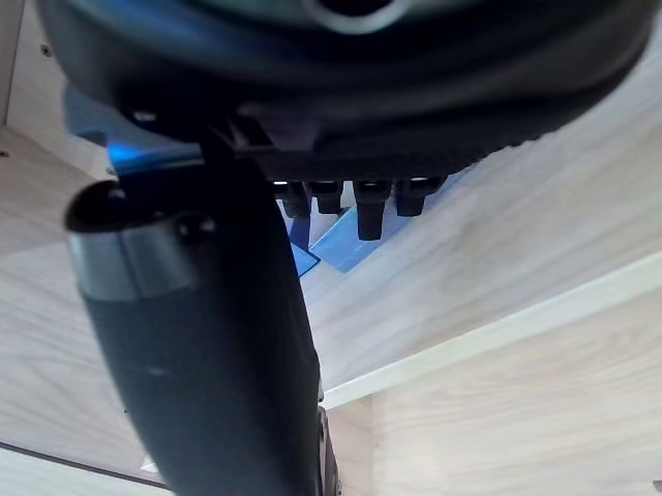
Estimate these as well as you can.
**Question:** From the camera, how far is point column 457, row 245? In centimeters, please. A rough figure will do. Write numbers in words.
**Answer:** fifteen centimetres

**Question:** From the camera, how far is point column 570, row 234? In centimeters, please. A rough figure will do. Write numbers in words.
**Answer:** twelve centimetres

**Question:** From the camera, how far is point column 476, row 412? In centimeters, please. A rough figure will do. Write numbers in words.
**Answer:** forty-eight centimetres

**Question:** From the camera, how far is point column 457, row 341? In centimeters, please. A rough figure will do. Write numbers in words.
**Answer:** thirteen centimetres

**Question:** From the camera, how far is point column 583, row 130? In centimeters, please. A rough figure will do. Write numbers in words.
**Answer:** fourteen centimetres

**Question:** From the camera, how far is point column 580, row 70? In centimeters, please. A rough figure will do. Write numbers in words.
**Answer:** five centimetres

